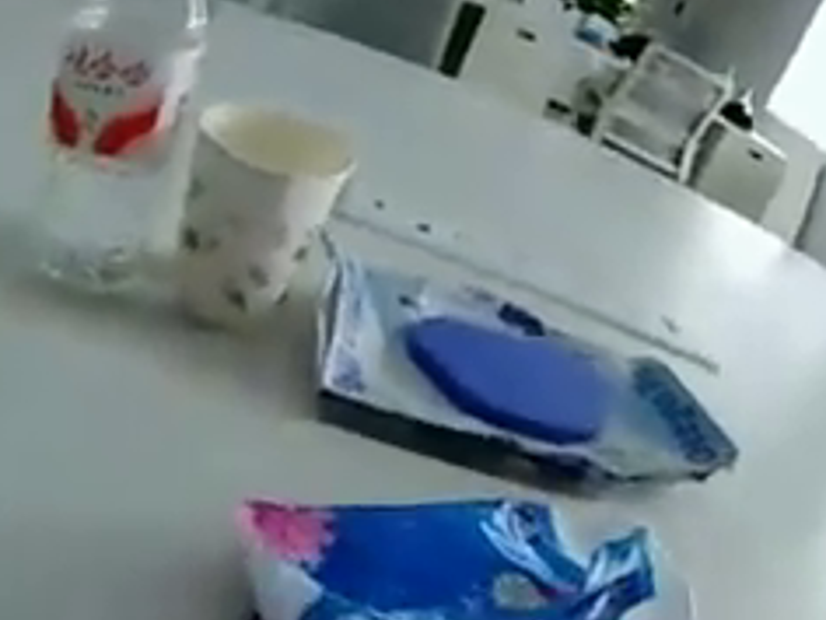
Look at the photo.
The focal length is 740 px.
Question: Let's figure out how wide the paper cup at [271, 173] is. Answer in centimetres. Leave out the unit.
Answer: 5.3

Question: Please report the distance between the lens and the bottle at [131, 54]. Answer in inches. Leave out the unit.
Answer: 9.2

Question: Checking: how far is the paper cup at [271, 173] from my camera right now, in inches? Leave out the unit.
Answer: 10.1

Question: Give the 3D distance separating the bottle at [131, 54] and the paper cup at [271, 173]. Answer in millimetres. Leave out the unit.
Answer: 69

